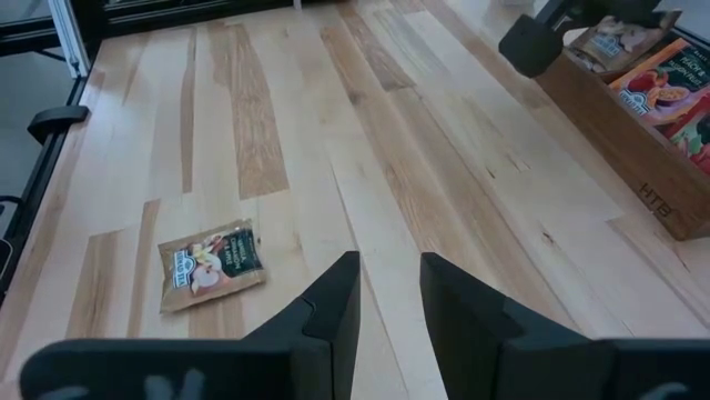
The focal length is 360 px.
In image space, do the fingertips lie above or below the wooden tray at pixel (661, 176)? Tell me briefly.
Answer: In the shot, the fingertips are below the wooden tray at pixel (661, 176).
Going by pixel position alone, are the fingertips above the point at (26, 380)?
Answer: Yes.
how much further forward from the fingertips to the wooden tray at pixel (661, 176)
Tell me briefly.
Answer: About 17.5 centimetres.
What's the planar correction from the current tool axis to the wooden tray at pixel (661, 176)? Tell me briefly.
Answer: Move 23.0 centimetres right and 2.4 centimetres down.
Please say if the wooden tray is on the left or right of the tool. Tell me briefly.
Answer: Confirmed: right.
